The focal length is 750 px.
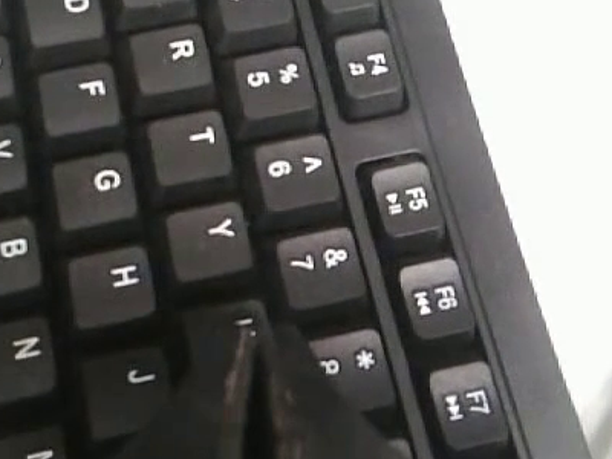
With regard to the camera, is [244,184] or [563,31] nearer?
[244,184]

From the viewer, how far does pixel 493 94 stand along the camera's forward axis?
17.9 cm

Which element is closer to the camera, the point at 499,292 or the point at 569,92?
the point at 499,292

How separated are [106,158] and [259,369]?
2.44 inches

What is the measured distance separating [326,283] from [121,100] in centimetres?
5.5

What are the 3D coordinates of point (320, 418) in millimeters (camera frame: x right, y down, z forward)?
(2, 21, 86)

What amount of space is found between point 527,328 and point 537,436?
19mm

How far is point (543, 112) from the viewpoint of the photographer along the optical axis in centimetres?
17.9

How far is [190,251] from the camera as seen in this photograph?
139 millimetres

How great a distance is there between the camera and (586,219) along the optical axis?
17.4 centimetres

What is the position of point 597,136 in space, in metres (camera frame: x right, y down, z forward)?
(0.066, -0.021, 0.179)

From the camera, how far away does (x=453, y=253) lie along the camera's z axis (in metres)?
0.145

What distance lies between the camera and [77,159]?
14.2cm

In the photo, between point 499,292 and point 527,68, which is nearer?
point 499,292

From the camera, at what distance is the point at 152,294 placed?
137 mm

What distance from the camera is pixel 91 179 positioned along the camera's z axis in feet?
0.462

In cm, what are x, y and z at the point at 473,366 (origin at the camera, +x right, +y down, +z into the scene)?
(3.0, 2.4, 13.8)

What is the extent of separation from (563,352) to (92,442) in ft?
0.324

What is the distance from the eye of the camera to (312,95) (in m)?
0.149

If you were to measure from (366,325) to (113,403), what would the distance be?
0.047 meters

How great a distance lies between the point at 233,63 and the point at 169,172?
1.02 inches
